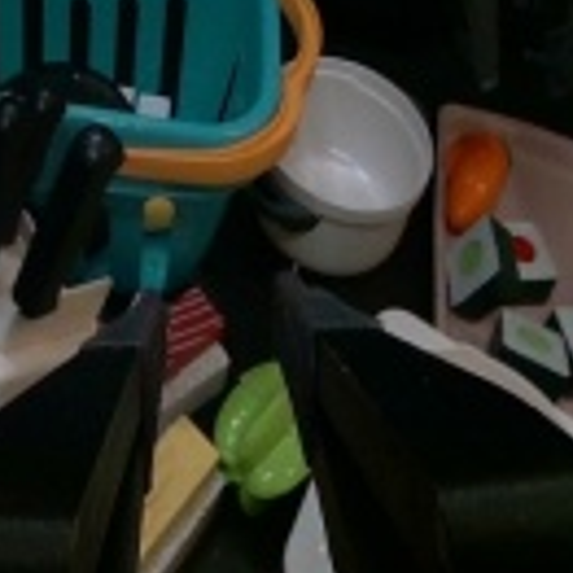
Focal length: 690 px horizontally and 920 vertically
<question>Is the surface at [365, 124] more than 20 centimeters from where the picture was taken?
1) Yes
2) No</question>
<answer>1)</answer>
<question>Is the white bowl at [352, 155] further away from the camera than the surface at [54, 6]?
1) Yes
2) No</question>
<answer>1)</answer>
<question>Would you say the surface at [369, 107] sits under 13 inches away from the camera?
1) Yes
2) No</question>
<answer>2)</answer>
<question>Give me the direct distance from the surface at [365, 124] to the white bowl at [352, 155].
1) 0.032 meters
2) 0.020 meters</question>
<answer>2)</answer>
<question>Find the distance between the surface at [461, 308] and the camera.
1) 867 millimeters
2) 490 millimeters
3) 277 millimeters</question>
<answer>2)</answer>
